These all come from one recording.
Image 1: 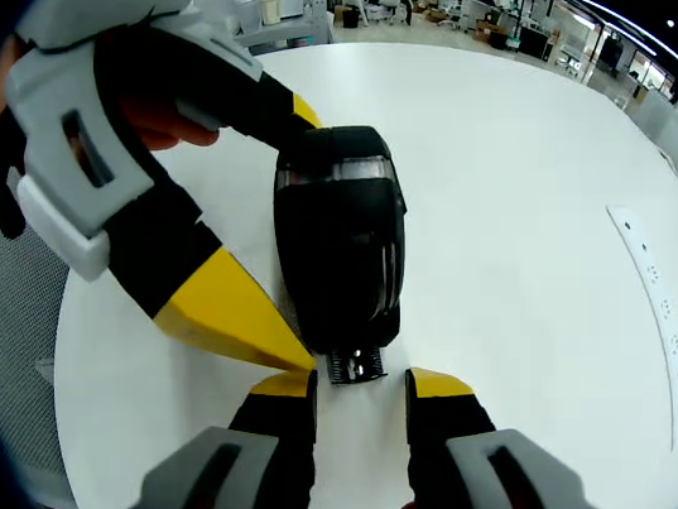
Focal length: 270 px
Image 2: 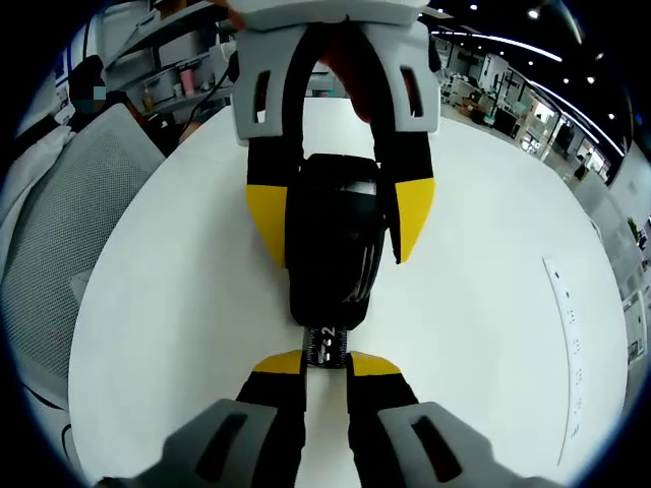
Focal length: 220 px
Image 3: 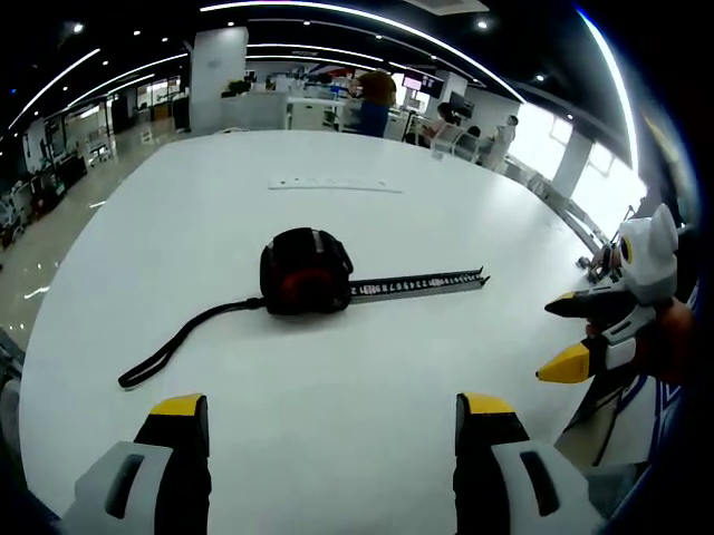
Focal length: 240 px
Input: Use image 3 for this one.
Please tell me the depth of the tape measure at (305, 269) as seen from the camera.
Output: 20.2 cm
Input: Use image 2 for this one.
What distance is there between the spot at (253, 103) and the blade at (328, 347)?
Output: 13.3 cm
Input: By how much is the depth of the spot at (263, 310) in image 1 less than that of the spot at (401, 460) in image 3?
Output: 8.7 cm
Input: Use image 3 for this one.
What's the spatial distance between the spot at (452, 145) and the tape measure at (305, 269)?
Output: 414.2 cm
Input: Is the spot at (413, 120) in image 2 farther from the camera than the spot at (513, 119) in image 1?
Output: nope
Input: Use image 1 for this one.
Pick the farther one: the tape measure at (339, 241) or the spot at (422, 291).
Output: the spot at (422, 291)
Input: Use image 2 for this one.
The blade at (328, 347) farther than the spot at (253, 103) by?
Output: 3.8 cm
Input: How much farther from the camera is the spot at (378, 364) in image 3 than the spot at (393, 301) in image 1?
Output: 12.7 cm
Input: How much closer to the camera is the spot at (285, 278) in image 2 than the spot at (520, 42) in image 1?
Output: 243.7 cm
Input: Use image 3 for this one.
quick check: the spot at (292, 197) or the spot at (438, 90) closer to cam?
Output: the spot at (292, 197)
